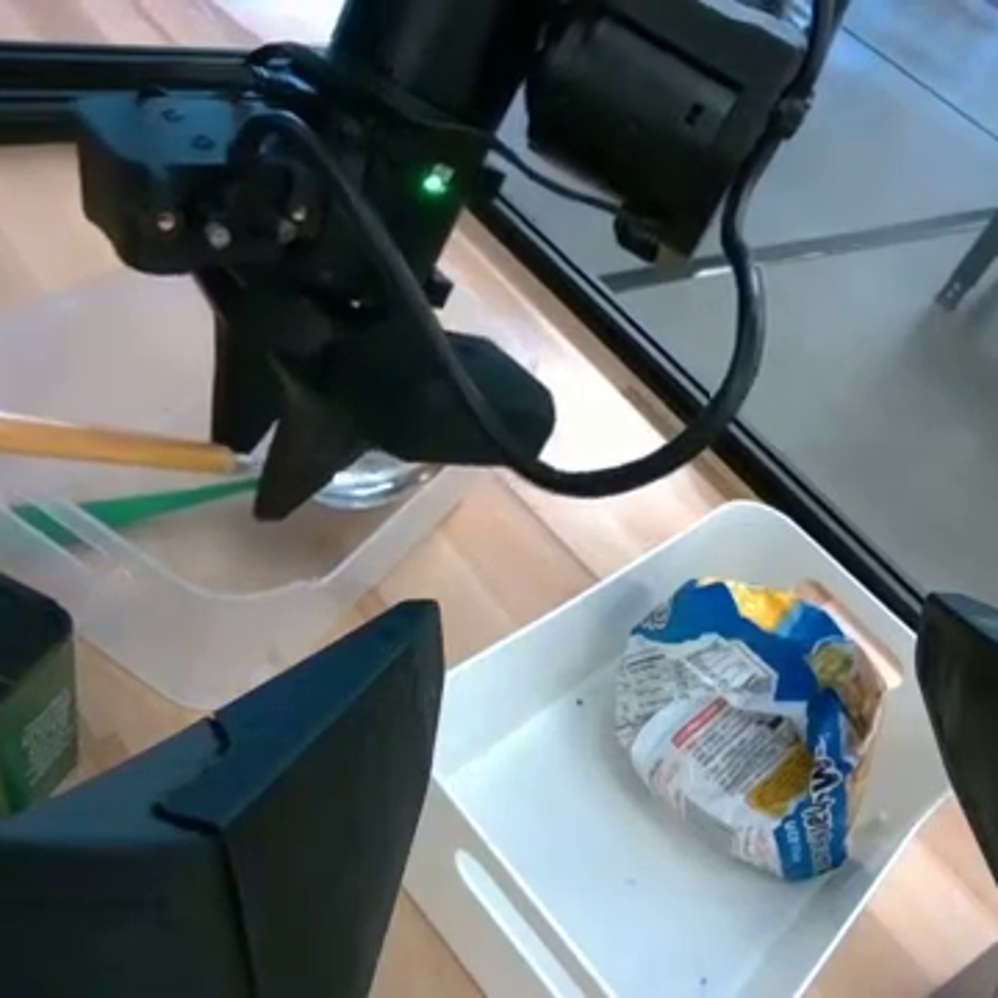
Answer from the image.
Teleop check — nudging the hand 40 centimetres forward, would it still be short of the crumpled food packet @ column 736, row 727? No.
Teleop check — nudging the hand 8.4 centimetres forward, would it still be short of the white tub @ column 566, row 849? Yes.
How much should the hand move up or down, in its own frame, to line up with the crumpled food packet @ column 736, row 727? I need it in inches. Move 5.1 inches down.
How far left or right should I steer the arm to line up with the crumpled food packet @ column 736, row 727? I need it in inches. Roughly 1.2 inches to the right.
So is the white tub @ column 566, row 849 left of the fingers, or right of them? Left, as far as I can tell.
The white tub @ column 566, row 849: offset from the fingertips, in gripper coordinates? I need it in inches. Shift 1.2 inches to the left, 7.2 inches down and 6.7 inches forward.
